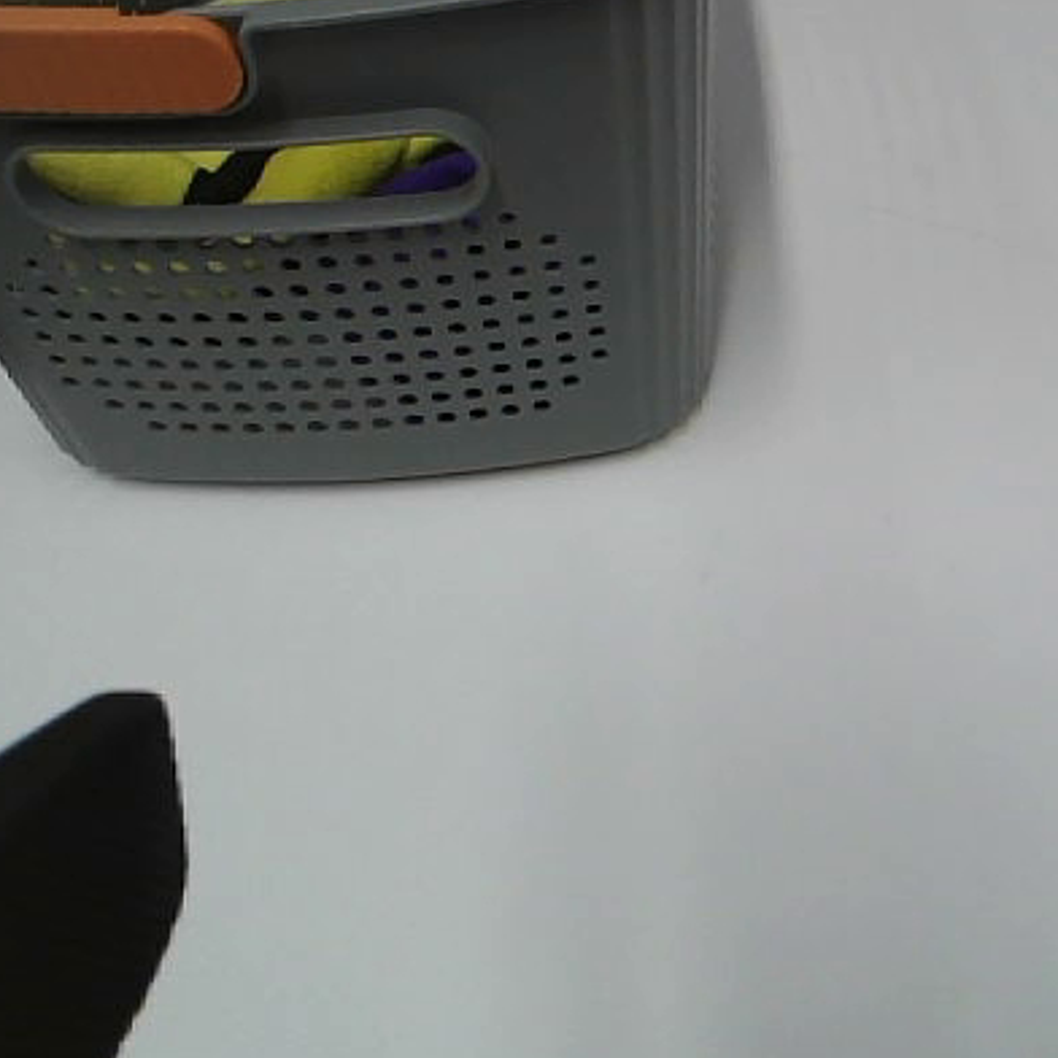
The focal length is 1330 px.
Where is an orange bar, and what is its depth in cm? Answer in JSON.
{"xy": [36, 60], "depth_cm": 29.3}
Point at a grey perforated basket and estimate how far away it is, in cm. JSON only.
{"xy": [376, 298], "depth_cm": 36.6}
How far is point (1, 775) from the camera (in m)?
0.10
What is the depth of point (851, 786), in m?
0.36
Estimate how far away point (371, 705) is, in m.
0.39
